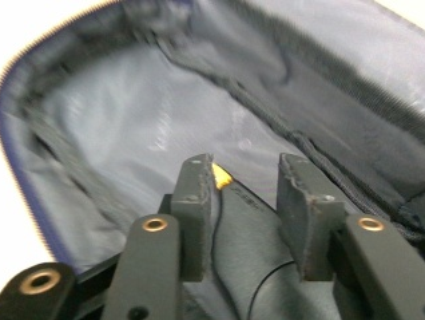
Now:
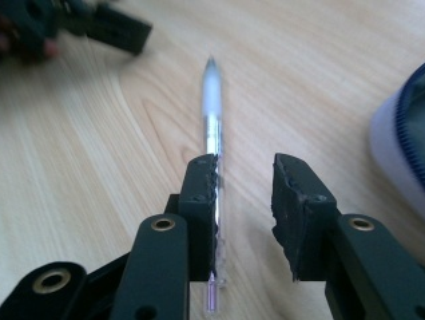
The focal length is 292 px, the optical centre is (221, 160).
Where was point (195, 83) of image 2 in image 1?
out of view
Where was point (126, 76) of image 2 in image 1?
out of view
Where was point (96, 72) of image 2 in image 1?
out of view
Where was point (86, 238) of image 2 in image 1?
out of view
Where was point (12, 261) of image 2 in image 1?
out of view
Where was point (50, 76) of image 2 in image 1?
out of view
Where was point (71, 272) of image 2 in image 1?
on the gripper
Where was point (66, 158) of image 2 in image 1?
out of view
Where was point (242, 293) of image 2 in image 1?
out of view
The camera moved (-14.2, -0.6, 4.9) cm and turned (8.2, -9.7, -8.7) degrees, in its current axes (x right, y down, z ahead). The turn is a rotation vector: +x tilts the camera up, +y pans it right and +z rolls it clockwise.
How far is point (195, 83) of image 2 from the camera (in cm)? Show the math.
In image 1: out of view, so can't triangulate
Estimated depth ≈ 18.9 cm
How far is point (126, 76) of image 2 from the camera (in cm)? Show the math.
In image 1: out of view, so can't triangulate
Estimated depth ≈ 20.4 cm
